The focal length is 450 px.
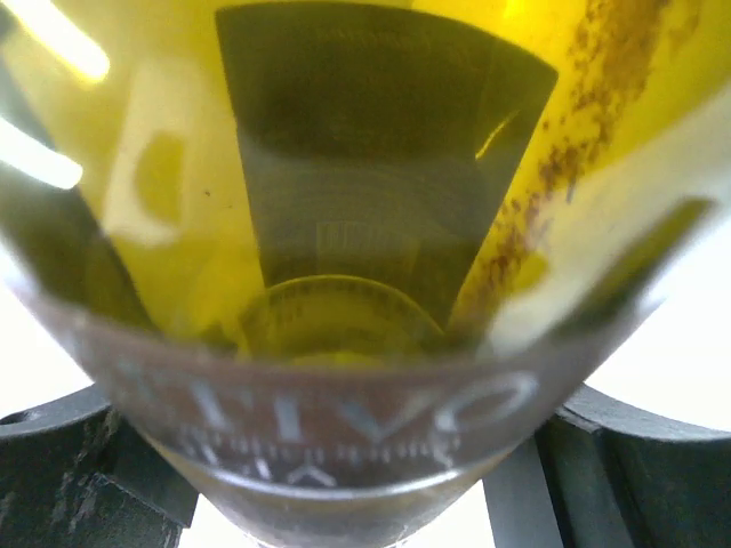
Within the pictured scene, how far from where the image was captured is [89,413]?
0.077 metres

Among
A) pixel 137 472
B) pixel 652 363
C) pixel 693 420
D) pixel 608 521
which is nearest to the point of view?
pixel 608 521

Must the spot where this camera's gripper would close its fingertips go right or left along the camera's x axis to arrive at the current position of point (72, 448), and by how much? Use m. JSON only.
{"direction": "left", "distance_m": 0.038}

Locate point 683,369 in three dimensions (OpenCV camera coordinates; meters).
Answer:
(0.159, 0.045, 0.223)

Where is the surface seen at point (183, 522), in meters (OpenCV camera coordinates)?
(-0.045, 0.059, 0.107)

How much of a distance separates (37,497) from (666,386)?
0.268 metres

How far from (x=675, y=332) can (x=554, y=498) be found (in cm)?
19.6

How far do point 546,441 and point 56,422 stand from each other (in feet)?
0.277

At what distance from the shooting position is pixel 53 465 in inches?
2.47

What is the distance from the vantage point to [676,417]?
227mm

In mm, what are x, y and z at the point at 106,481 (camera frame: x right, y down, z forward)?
(-45, 35, 76)

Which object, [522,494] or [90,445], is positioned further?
[522,494]

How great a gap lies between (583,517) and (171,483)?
0.279 ft

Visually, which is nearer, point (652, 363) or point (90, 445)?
point (90, 445)

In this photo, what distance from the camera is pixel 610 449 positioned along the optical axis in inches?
2.40

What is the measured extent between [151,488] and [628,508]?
0.284 ft

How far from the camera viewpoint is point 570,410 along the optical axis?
79 mm

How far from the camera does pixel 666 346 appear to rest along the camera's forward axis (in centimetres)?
23.4

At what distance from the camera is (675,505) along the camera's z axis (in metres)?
0.053

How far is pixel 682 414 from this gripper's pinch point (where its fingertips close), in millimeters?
188

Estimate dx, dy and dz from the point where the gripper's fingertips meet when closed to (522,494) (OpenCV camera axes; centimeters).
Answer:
(3.9, 2.7, -5.5)

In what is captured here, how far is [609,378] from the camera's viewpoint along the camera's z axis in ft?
0.906

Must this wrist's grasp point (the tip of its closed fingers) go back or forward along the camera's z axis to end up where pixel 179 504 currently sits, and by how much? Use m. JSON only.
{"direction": "back", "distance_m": 0.044}

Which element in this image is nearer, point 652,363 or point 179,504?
point 179,504

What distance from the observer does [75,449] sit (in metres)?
0.068

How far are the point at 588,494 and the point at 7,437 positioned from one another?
0.276ft

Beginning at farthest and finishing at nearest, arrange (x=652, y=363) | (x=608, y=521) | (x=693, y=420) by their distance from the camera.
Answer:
(x=652, y=363), (x=693, y=420), (x=608, y=521)
